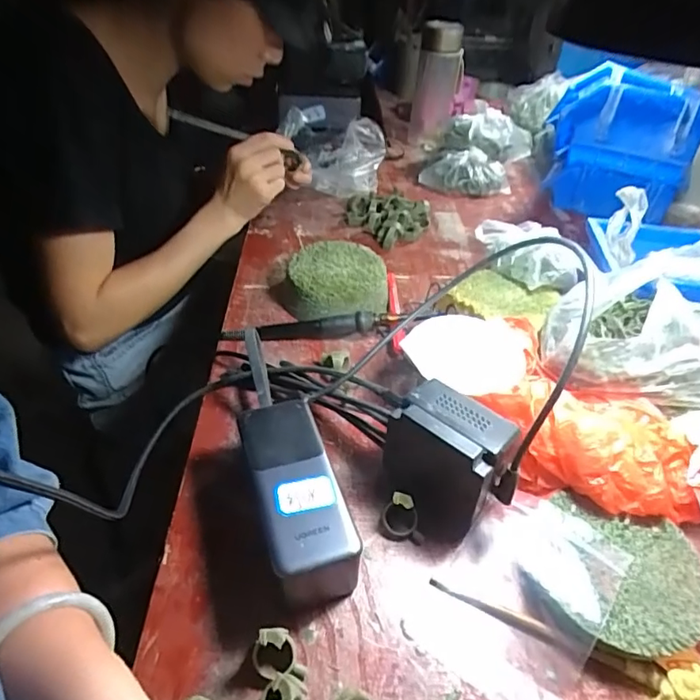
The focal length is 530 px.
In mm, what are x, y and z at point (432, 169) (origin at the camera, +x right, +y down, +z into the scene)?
(126, -274, 798)

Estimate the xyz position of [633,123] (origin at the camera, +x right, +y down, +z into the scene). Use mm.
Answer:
(373, -298, 693)

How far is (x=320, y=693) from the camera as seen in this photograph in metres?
0.295

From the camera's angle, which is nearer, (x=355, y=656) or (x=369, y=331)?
(x=355, y=656)

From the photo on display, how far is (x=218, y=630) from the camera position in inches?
12.39

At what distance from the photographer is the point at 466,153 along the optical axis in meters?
0.805

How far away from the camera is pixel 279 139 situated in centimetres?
61.5

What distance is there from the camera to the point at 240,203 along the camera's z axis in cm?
61.3

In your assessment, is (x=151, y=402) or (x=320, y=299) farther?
(x=151, y=402)

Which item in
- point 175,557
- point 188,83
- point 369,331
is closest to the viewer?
point 175,557

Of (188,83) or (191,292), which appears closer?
(188,83)

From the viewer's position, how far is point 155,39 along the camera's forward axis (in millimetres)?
555

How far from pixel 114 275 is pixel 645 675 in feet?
1.845

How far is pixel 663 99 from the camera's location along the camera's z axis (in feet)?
2.262

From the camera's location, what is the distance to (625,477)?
0.358 metres

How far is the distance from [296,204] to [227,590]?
53.1cm

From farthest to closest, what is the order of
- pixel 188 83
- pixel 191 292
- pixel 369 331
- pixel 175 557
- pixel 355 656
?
pixel 191 292 → pixel 188 83 → pixel 369 331 → pixel 175 557 → pixel 355 656

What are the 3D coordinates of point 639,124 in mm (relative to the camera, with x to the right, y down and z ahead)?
(379, -295, 687)

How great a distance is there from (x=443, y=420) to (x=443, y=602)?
0.116m

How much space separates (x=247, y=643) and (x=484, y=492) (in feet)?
0.583

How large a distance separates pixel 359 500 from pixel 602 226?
16.38 inches

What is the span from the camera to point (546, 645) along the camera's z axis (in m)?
0.318

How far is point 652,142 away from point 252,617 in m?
0.727
